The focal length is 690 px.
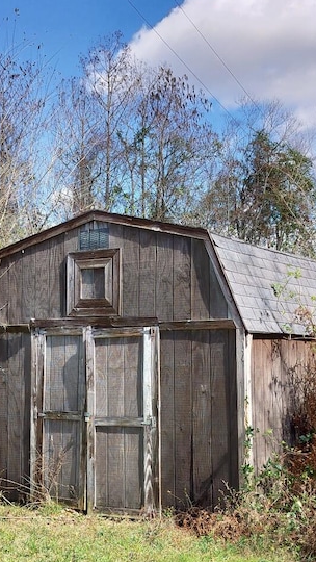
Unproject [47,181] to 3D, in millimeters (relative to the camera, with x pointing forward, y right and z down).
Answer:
(18120, -2911, -2592)

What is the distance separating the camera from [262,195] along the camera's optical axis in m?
20.3

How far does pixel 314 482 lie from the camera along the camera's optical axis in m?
6.97

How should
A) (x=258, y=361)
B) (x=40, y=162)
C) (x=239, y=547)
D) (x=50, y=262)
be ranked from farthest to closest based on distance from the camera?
(x=40, y=162)
(x=50, y=262)
(x=258, y=361)
(x=239, y=547)

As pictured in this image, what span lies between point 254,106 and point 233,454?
1594cm

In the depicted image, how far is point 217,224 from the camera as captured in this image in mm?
20554

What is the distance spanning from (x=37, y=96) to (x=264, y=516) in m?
14.7

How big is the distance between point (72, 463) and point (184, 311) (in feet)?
8.16

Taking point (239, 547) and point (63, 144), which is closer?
point (239, 547)

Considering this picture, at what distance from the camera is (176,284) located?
26.5ft

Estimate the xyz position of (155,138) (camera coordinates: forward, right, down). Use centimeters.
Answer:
(2042, -9, -414)

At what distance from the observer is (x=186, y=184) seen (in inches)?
802

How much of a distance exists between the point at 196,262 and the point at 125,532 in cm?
309

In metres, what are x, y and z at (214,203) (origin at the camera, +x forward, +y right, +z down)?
(20.77, 1.69, -2.30)

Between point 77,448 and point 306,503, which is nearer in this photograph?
point 306,503

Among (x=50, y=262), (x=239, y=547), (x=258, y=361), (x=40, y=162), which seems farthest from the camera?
(x=40, y=162)

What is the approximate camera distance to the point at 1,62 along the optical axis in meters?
18.4

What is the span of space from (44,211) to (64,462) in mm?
10170

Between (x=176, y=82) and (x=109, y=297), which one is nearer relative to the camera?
(x=109, y=297)

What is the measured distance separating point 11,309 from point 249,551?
467 cm

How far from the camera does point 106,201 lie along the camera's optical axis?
1964 centimetres

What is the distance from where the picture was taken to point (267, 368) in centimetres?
798

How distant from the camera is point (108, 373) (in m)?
8.47
